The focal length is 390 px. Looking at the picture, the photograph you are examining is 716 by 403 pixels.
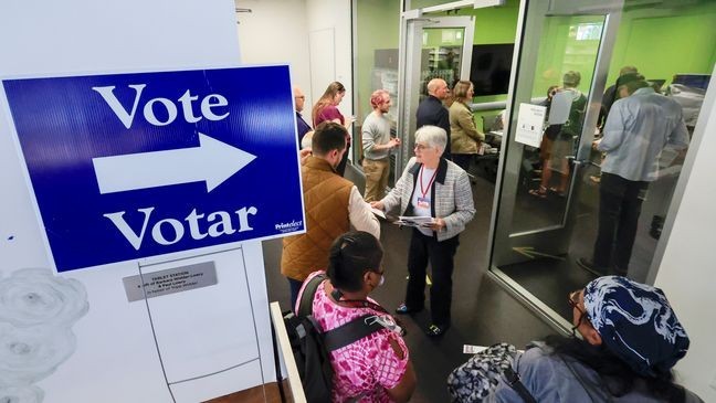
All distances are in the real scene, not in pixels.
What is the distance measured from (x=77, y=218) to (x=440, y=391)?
2.15 meters

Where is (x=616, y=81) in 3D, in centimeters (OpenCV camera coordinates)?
(172, -80, 256)

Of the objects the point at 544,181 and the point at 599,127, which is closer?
the point at 599,127

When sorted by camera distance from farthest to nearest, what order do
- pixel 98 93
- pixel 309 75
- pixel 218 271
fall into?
1. pixel 309 75
2. pixel 218 271
3. pixel 98 93

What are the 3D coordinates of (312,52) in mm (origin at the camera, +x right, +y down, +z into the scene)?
(-896, -2916, 7531)

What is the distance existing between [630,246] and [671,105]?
952mm

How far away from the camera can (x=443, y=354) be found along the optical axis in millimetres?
2629

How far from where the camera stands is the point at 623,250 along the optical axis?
268 cm

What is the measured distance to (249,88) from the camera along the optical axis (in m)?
1.00

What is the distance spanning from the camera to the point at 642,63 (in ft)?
7.78

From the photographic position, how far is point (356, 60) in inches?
227

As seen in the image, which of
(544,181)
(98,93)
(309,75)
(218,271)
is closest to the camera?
(98,93)

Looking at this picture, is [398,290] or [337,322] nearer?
[337,322]

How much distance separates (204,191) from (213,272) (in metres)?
0.31

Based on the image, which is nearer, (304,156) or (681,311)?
(681,311)

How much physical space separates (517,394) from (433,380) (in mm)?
1472

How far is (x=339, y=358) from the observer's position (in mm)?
1243

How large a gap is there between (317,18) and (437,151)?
5.48 meters

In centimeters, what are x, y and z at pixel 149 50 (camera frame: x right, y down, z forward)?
(-51, -37, 94)

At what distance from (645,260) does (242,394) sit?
247 cm

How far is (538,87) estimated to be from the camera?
2959 millimetres

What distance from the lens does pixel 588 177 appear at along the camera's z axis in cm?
294

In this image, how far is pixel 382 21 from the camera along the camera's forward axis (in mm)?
5062
